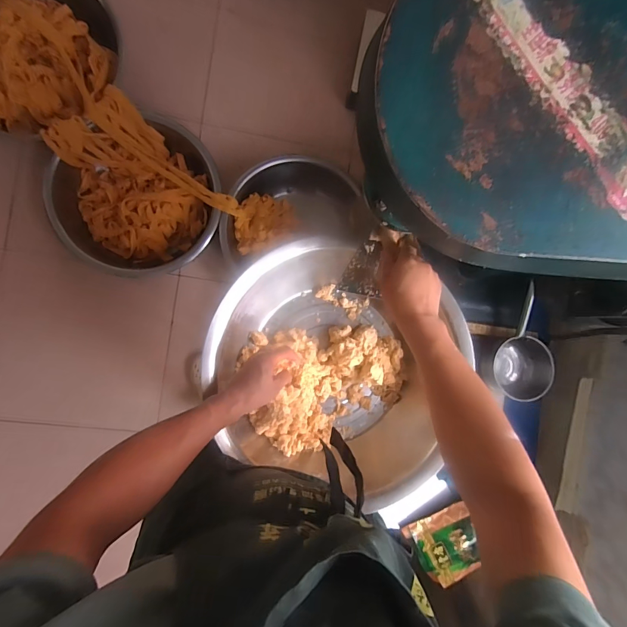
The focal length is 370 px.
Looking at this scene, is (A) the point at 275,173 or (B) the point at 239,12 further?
(B) the point at 239,12

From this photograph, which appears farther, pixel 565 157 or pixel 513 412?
pixel 513 412

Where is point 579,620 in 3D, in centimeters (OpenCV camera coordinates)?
(18.7, 21.6, 26.1)

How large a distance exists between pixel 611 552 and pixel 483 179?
0.983 metres

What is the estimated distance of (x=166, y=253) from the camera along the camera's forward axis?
1341mm

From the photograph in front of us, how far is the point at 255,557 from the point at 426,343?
11.81 inches

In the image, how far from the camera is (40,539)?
33.0 cm

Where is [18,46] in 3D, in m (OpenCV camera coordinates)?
(-0.938, -0.847, 1.178)

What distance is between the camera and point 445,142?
331 millimetres

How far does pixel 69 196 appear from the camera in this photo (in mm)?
1244

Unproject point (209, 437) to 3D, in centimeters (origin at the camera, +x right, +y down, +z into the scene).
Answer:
(-14.0, 16.7, 50.1)

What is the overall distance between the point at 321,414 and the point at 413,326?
323 millimetres

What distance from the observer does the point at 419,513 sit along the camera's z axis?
3.147 ft

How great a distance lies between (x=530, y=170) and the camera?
34.3cm

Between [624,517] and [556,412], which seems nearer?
[624,517]

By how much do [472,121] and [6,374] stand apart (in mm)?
1599

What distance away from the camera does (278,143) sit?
5.207ft

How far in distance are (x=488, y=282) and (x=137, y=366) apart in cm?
120.2

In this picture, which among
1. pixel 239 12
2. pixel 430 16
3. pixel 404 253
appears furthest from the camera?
pixel 239 12

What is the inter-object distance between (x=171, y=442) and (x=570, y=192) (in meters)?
0.506

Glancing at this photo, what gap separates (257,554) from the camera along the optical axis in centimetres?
30.7

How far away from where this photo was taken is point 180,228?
52.53 inches

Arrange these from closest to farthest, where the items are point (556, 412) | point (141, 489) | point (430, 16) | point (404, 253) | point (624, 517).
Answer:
point (430, 16), point (141, 489), point (404, 253), point (624, 517), point (556, 412)
